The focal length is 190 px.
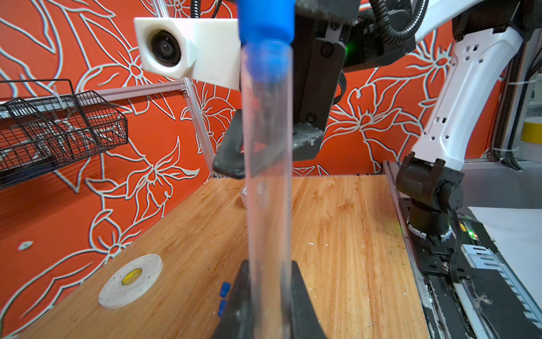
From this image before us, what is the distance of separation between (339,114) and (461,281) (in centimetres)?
49.7

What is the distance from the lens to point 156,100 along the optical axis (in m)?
0.708

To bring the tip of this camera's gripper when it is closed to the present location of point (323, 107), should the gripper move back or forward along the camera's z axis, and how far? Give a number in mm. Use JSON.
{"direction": "forward", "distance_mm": 29}

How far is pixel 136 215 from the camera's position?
62.5cm

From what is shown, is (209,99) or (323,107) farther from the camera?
(209,99)

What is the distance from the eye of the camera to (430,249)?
1.105 feet

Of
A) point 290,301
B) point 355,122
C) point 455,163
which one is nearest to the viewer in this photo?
point 290,301

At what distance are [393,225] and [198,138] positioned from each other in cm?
82.0

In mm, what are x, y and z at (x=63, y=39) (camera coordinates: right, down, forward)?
(-535, -293, 479)

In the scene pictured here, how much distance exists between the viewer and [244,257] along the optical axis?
16.77 inches

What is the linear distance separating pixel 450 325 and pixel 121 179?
803 millimetres

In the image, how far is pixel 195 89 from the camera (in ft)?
2.720

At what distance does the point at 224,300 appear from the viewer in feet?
1.128

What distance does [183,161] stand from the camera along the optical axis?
0.811 m

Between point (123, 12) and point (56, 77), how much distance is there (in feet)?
0.999

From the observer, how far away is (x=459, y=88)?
297 mm

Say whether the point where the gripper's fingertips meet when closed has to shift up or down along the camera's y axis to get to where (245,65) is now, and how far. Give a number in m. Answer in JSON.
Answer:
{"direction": "up", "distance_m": 0.075}

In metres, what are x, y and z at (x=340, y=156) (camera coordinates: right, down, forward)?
(0.249, -0.028, 0.714)

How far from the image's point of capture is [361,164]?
0.701 metres

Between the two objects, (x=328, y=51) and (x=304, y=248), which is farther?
(x=304, y=248)

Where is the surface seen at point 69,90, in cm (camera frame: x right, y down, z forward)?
(-52.3, -17.5, 48.3)

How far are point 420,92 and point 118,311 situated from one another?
0.905 meters

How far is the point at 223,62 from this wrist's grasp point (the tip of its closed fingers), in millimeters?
134

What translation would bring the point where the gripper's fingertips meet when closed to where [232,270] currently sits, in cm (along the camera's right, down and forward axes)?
(-8.9, 16.1, 30.7)

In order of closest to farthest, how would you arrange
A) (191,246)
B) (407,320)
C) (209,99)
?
(407,320)
(191,246)
(209,99)

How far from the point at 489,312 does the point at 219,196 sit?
0.678 meters
